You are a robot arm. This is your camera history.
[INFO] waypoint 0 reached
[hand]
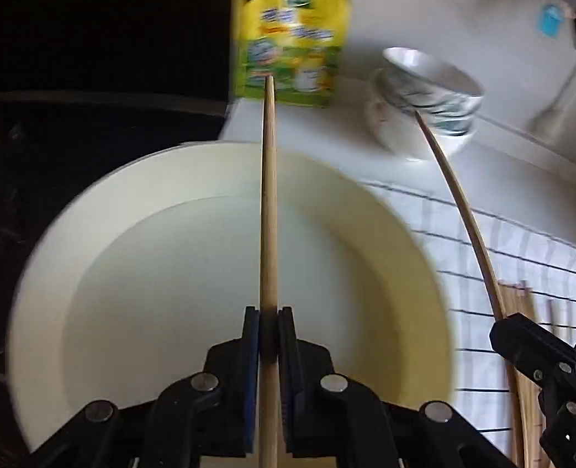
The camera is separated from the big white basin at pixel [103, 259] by 24.4 centimeters.
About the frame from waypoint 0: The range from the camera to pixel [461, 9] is 30.8 centimeters.
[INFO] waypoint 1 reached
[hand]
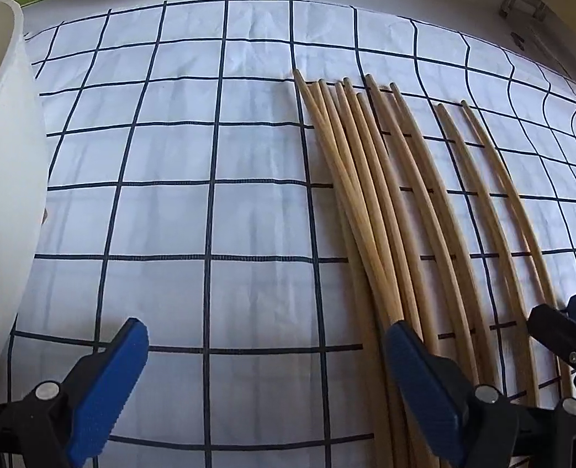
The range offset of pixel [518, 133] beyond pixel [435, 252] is 5.8 centimeters.
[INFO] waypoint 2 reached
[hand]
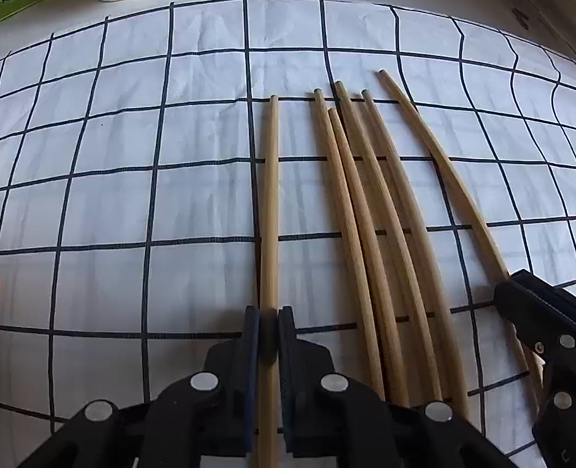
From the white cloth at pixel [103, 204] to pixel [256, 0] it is 15.0 centimeters.
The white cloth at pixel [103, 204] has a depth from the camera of 14.1 centimeters.
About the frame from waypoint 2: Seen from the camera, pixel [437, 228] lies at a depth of 14.9 centimeters.
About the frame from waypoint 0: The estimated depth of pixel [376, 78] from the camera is 34.6 centimeters.
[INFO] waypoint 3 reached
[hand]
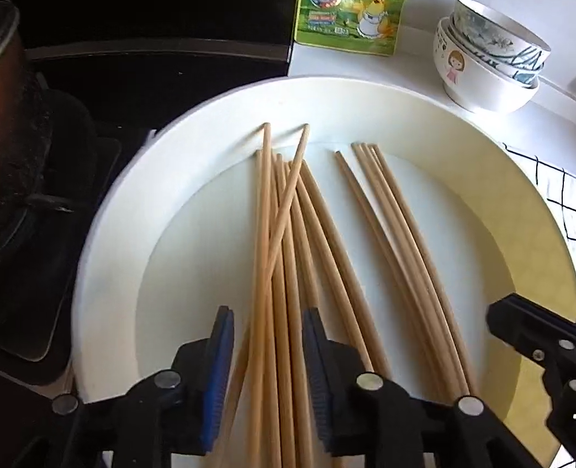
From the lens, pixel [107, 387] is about 12.2 centimeters away.
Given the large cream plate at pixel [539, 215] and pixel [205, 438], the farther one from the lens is the large cream plate at pixel [539, 215].
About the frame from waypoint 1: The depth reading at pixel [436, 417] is 7.4 centimeters.
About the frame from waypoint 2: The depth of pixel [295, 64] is 17.9 centimeters.
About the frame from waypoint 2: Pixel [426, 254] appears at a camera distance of 14.0 centimeters.
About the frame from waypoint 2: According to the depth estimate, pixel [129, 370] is 11.5 centimeters from the camera.
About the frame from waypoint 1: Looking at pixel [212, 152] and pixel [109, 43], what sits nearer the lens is pixel [212, 152].
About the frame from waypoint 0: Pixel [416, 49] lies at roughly 36.8 centimeters from the camera.
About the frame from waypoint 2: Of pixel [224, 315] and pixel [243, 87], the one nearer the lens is pixel [224, 315].
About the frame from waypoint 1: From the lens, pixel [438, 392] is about 7.7 centimeters away.
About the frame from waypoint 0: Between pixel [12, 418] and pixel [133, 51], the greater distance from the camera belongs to pixel [133, 51].
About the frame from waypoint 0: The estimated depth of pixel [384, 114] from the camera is 33.5 centimeters.
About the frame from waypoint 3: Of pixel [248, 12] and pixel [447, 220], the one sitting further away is pixel [248, 12].
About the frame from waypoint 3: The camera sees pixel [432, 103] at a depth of 20.8 centimeters.
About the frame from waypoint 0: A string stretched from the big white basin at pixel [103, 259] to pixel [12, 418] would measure 16.4 centimeters.
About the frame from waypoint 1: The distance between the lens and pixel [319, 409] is 12.1 centimeters.
